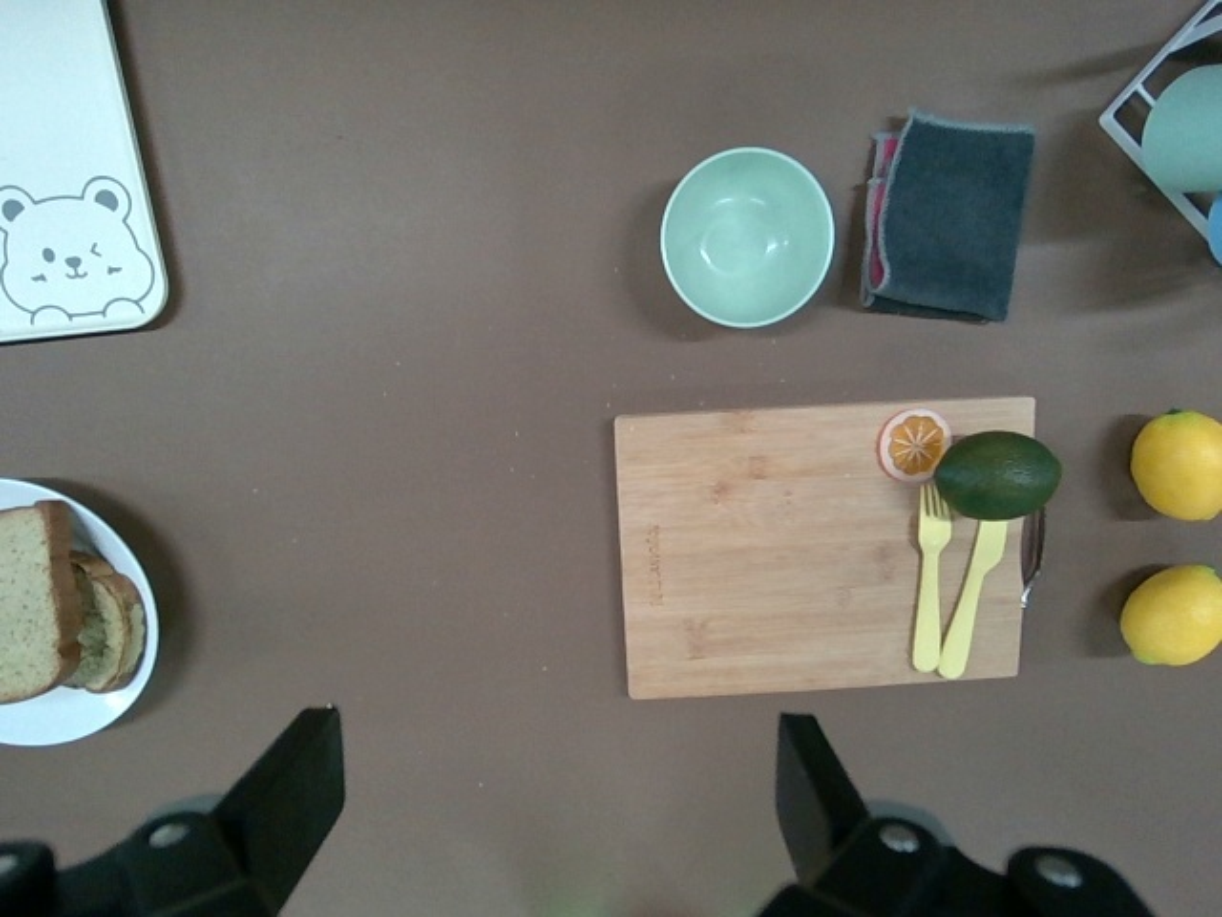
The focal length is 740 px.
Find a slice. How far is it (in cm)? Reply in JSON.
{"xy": [41, 600], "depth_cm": 54.4}
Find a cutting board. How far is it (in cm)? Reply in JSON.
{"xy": [770, 558], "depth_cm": 59.5}
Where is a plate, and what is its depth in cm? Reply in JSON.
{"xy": [65, 715], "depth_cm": 60.9}
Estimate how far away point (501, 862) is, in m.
0.661
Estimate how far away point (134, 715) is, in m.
0.634
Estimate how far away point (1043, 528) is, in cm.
60.1
